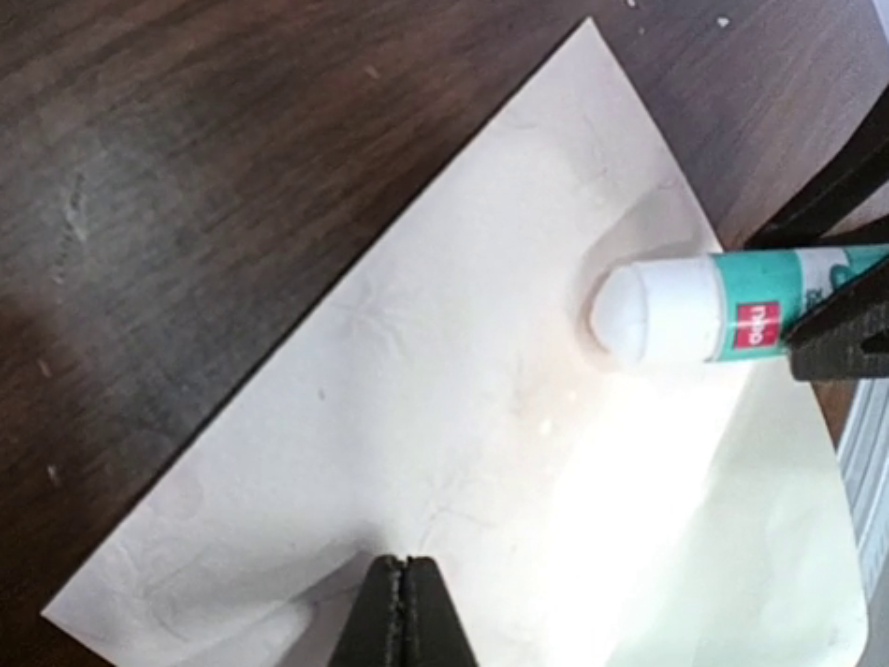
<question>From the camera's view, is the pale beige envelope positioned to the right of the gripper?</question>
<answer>yes</answer>
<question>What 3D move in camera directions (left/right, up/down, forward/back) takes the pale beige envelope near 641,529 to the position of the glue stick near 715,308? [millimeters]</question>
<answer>4 right, then 55 up, then 22 back</answer>
